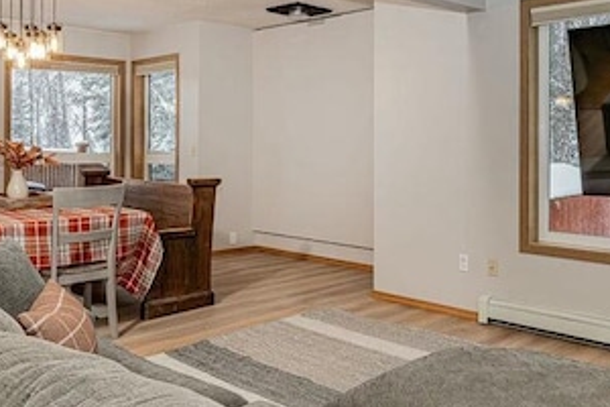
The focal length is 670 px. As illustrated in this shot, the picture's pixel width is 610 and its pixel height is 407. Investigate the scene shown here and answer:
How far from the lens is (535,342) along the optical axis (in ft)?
13.0

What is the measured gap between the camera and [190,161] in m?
6.89

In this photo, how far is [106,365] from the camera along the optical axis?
110 cm

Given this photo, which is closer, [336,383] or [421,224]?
[336,383]

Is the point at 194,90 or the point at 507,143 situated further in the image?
the point at 194,90

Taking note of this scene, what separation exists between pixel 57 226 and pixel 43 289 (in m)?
1.86

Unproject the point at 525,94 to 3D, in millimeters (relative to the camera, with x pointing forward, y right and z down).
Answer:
(4068, 1389, -685)

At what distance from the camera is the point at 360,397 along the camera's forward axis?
204 cm

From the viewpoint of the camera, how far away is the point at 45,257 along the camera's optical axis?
12.9 feet

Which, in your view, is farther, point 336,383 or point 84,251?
point 84,251

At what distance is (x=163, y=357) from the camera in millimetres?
3830

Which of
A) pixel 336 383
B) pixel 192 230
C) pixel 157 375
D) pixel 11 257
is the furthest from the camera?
pixel 192 230

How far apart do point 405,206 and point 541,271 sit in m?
1.14

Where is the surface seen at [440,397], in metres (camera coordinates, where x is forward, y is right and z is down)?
(1.96, 0.40, 0.56)

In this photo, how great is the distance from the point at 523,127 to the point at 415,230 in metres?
1.14

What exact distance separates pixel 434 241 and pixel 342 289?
1005mm

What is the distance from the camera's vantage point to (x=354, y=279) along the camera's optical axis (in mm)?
5768

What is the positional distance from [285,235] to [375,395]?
494cm

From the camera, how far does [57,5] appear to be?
5972 mm

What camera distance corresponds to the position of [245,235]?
726cm

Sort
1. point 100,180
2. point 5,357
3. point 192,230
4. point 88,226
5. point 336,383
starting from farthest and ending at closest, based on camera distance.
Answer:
point 100,180 → point 192,230 → point 88,226 → point 336,383 → point 5,357

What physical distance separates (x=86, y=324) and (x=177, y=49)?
547 cm

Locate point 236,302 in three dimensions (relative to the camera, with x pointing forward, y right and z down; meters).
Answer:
(5.02, -0.49, 0.71)
